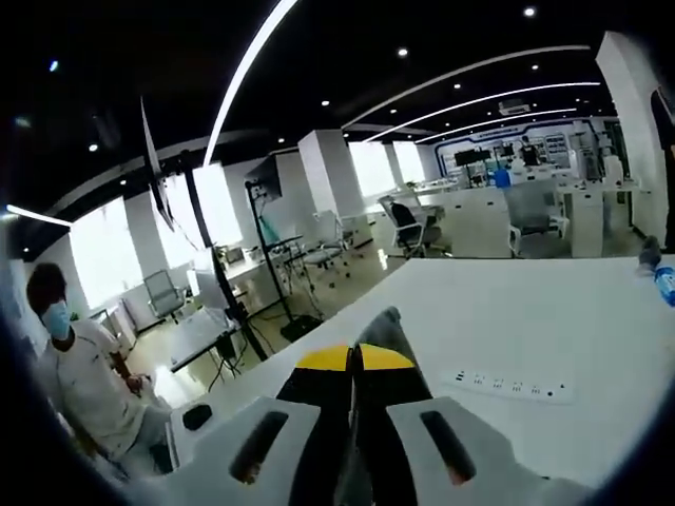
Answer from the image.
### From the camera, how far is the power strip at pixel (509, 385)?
~10.7in

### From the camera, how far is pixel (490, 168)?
~177.2in

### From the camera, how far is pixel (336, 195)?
~171.0in

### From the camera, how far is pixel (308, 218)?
~199.5in

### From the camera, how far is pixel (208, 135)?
~114.5in

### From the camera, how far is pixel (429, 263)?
~38.2in

